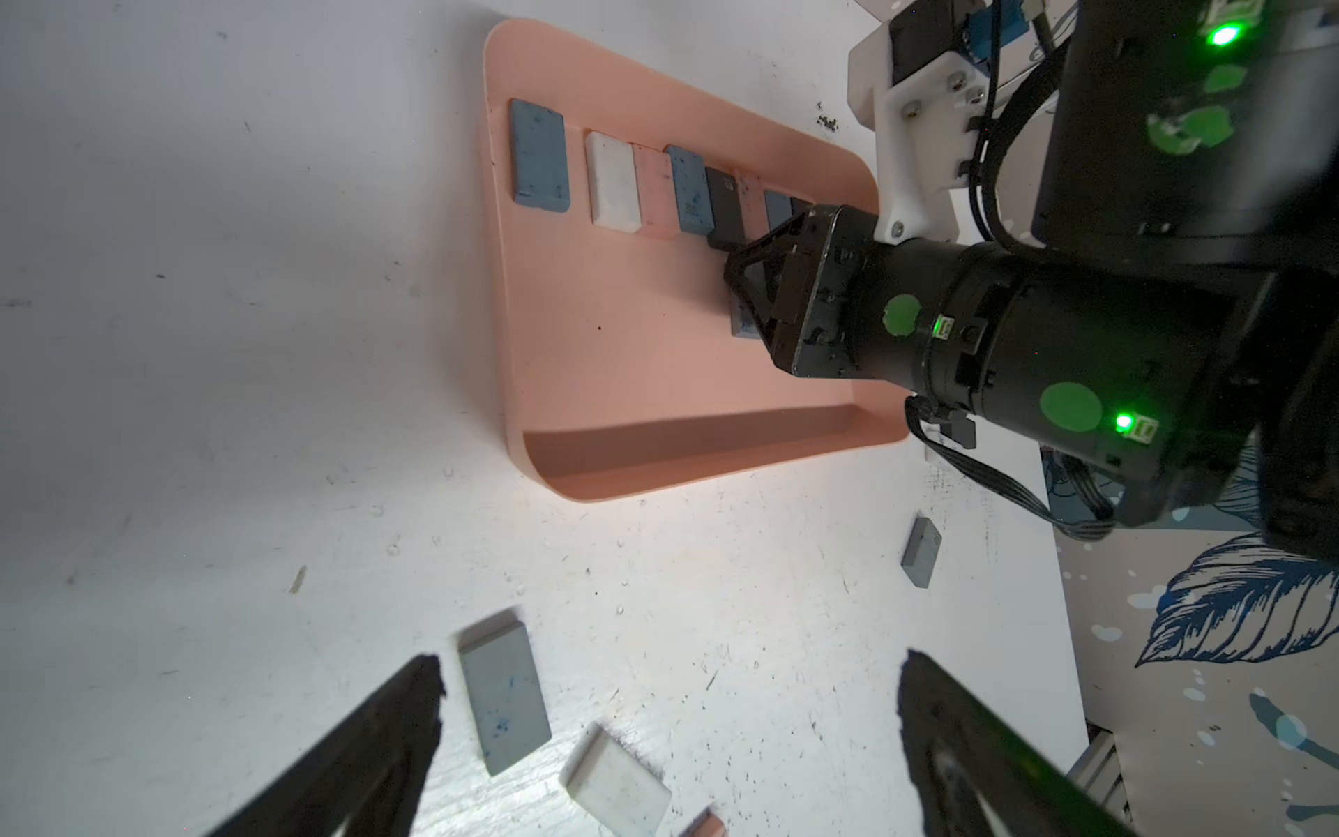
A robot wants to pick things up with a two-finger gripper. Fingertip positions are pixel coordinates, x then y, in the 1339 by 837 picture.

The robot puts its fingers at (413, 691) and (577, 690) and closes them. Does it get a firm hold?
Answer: Yes

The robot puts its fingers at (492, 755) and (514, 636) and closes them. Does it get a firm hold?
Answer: No

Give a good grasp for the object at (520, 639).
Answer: [[439, 729], [558, 661]]

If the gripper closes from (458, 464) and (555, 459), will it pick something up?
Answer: No

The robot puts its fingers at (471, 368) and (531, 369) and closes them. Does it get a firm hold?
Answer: Yes

